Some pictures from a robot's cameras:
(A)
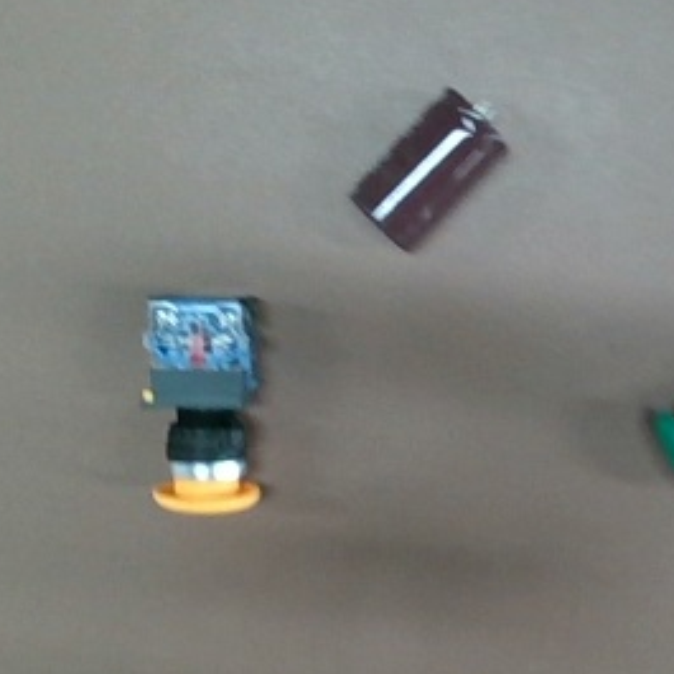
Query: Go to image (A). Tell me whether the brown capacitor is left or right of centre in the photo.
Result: right
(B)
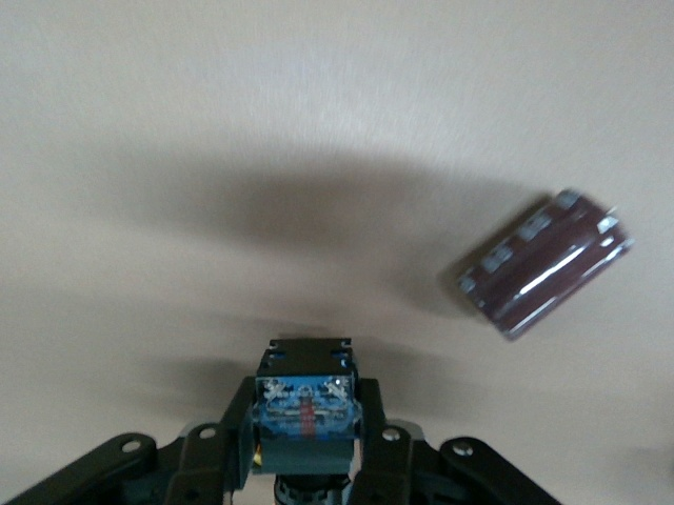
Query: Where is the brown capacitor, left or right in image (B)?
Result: right
